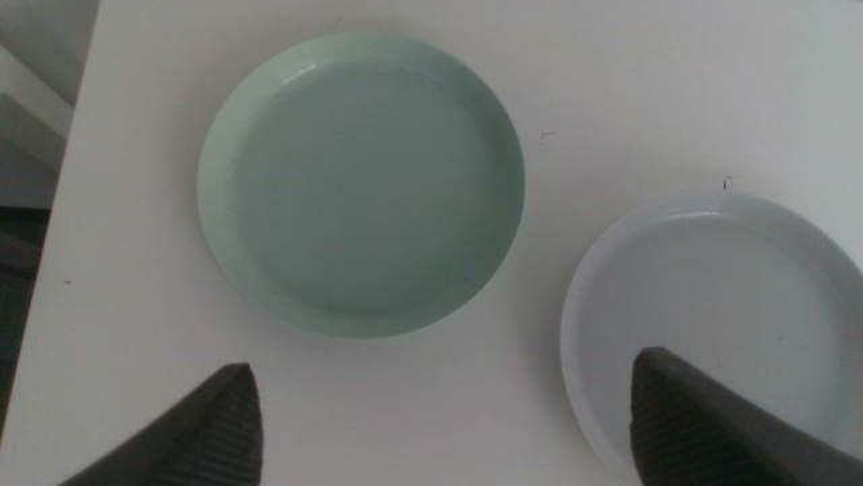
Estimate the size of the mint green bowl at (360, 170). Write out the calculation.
Real span ≈ 19.5 cm
Edge pixels: (198, 184), (523, 184)
Span in pixels = 523 − 198 = 325 px
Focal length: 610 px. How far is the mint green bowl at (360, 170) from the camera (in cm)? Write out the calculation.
Depth = focal length × real span / span in pixels = 610 × 19.5 / 325 = 36.6 cm
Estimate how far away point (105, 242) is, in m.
0.362
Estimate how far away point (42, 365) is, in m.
0.340
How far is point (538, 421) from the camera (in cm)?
34.0
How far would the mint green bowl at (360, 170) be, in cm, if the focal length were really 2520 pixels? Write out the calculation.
Depth = focal length × real span / span in pixels = 2520 × 19.5 / 325 = 151.2 cm
